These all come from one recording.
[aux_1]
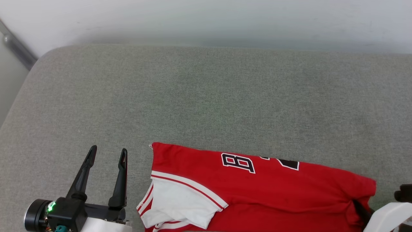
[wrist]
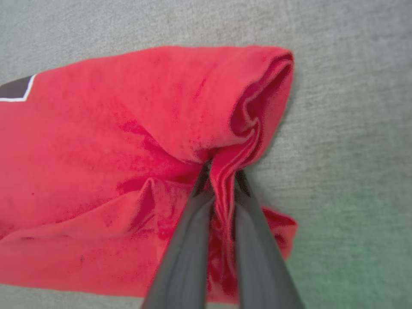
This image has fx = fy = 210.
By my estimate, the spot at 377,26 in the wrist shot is 8 cm from the camera.
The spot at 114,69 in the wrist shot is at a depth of 11 cm.
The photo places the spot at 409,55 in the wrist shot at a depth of 7 cm.
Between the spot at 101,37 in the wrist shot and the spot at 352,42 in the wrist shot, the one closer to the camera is the spot at 352,42 in the wrist shot.
